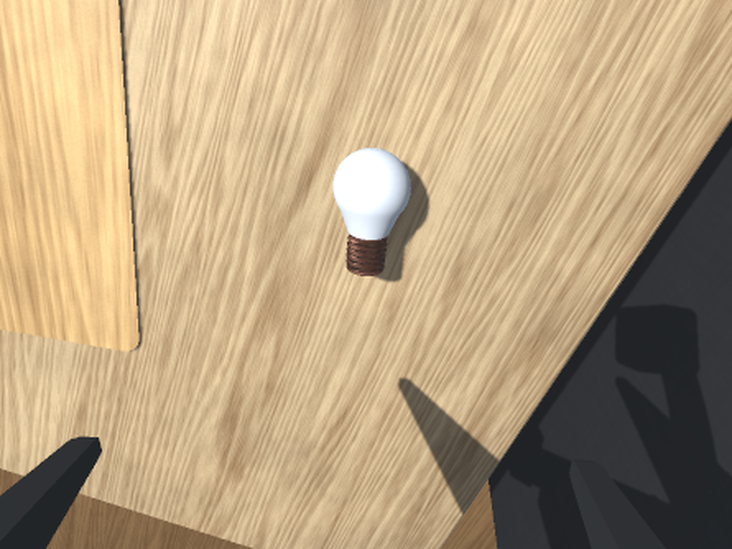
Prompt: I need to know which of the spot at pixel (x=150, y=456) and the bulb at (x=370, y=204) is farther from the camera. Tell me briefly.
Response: The spot at pixel (x=150, y=456), I'd say.

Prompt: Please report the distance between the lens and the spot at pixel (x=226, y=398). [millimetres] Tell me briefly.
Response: 285 mm, roughly.

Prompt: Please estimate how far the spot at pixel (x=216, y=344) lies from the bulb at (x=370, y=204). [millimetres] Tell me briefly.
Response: They're about 126 mm apart.

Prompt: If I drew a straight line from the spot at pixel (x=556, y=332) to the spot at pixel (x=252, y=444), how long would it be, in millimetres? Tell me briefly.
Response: Approximately 178 mm.

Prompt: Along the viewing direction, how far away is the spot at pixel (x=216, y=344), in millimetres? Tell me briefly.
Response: Estimated at 269 mm.

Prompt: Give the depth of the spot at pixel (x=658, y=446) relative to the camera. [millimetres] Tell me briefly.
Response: The depth is 284 mm.

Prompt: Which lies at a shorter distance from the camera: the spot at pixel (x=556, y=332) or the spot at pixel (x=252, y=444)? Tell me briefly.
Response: The spot at pixel (x=556, y=332), it seems.

